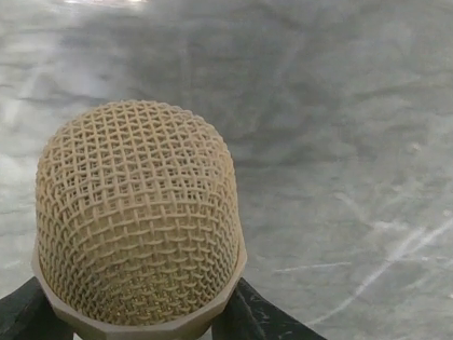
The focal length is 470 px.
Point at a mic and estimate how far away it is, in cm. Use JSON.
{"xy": [139, 253], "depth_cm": 9.9}
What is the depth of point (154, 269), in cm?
10.0
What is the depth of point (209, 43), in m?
0.151
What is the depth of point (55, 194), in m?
0.100
